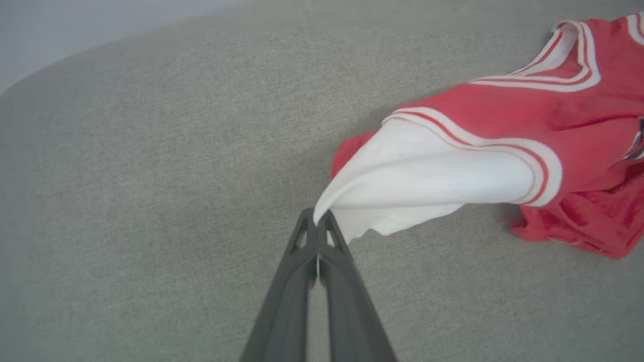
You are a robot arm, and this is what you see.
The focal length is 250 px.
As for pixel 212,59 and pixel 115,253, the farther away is pixel 212,59.
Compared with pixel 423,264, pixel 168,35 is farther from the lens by 81 millimetres.
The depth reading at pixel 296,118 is 224 millimetres.
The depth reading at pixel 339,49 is 246 millimetres.
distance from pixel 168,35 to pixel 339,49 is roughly 195 millimetres
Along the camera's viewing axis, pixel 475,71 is 228 millimetres out.
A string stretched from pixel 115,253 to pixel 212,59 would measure 203 millimetres.
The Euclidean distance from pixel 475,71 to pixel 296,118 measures 173 millimetres.
